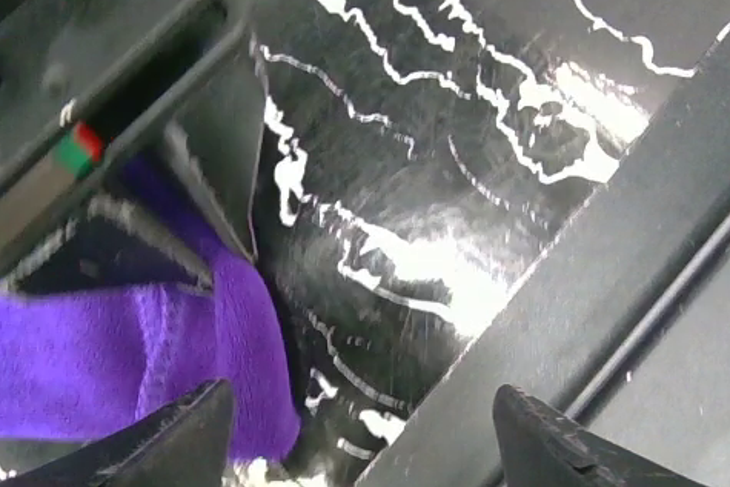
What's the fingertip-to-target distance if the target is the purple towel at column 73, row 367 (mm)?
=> About 102 millimeters from the purple towel at column 73, row 367.
